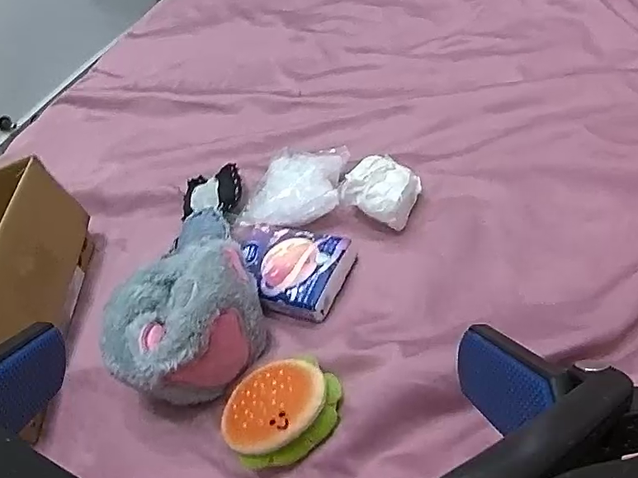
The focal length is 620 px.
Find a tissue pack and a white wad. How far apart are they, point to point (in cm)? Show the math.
Tissue pack: pixel (300, 274), depth: about 36.1 cm
White wad: pixel (378, 191), depth: about 37.4 cm
Offset across the image: about 6.9 cm
Depth offset = 37.4 - 36.1 = 1.3 cm
Total distance = sqrt(offset across the image^2 + depth offset^2) = sqrt(6.9^2 + 1.3^2) = 7.0 cm
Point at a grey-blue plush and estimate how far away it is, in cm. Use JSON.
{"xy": [183, 324], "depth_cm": 30.7}
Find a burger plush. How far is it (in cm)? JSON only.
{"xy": [284, 411], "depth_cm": 28.8}
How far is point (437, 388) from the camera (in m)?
0.283
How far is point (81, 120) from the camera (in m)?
0.677
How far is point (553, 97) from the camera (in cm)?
42.1
